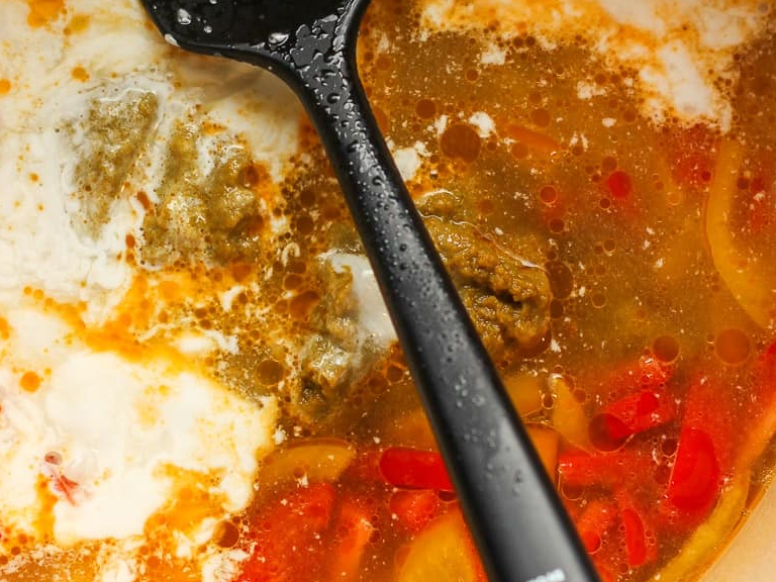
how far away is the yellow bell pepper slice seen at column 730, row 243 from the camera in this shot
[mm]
~454 mm

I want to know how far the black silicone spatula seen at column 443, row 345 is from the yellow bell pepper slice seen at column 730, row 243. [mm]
~109 mm

